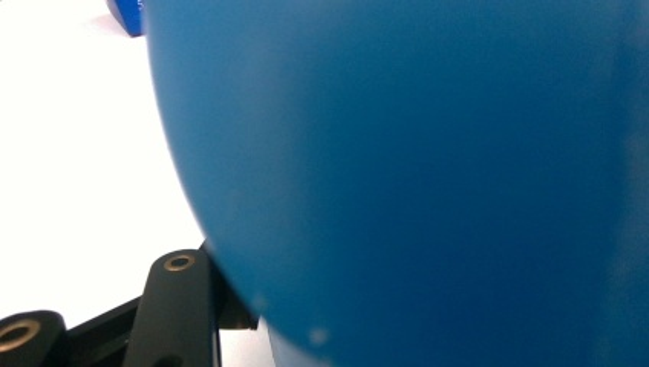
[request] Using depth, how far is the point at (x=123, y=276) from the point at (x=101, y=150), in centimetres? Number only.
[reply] 11.7
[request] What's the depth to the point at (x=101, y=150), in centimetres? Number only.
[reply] 24.7
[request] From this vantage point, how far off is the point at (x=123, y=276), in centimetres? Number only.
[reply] 17.7
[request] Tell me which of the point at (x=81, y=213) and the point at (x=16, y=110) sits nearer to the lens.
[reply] point at (x=81, y=213)
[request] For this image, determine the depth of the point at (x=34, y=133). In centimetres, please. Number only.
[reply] 26.0
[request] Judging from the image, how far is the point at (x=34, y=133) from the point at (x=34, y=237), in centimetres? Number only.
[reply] 11.2
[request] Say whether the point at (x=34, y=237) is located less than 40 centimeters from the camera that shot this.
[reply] Yes.
